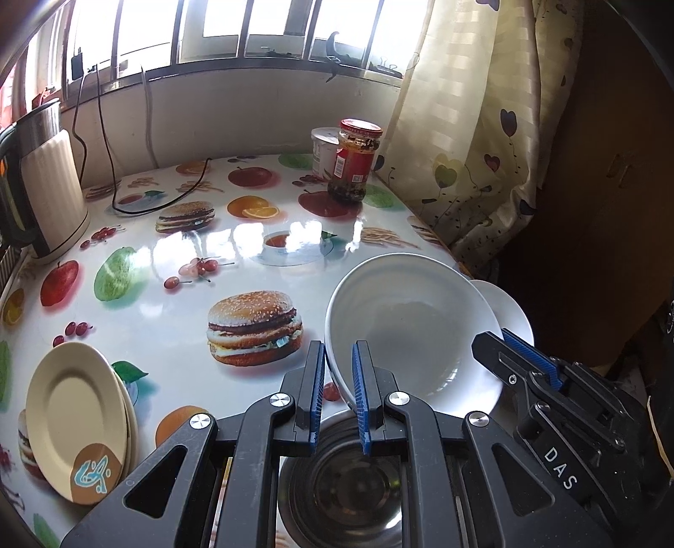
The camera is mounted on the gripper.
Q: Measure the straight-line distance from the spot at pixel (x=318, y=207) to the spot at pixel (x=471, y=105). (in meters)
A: The distance is about 0.378 meters.
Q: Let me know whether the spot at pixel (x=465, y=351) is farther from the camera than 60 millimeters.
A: Yep.
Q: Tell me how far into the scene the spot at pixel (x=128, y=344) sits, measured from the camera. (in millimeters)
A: 189 millimeters from the camera.
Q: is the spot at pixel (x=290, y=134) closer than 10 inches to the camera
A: Nope.
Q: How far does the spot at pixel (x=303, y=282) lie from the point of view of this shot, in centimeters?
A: About 29.2 centimeters.
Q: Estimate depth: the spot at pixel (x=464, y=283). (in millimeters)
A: Roughly 157 millimeters.
